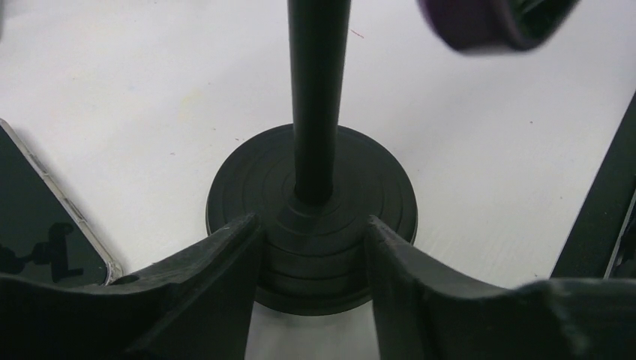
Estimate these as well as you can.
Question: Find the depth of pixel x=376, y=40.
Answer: 0.265 m

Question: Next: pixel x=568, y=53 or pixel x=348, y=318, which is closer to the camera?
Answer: pixel x=348, y=318

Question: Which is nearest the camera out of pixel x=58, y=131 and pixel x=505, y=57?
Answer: pixel x=58, y=131

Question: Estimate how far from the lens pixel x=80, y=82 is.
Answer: 0.220 m

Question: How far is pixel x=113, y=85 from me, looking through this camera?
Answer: 0.220 m

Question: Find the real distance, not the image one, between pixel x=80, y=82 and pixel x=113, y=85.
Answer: 0.023 m

